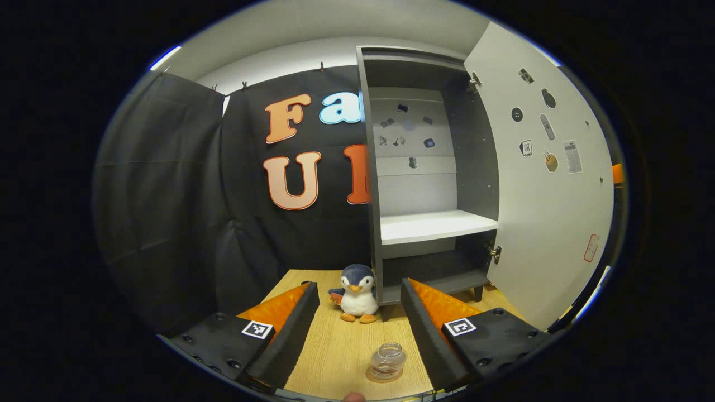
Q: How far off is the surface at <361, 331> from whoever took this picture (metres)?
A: Roughly 0.43 metres.
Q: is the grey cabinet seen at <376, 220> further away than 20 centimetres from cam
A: Yes.
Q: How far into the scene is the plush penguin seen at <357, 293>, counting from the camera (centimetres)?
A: That's 49 centimetres.
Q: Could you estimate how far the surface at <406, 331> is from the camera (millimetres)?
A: Around 406 millimetres.
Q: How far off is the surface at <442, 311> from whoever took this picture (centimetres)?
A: 9 centimetres from the camera.
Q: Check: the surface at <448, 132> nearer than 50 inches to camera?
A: Yes.
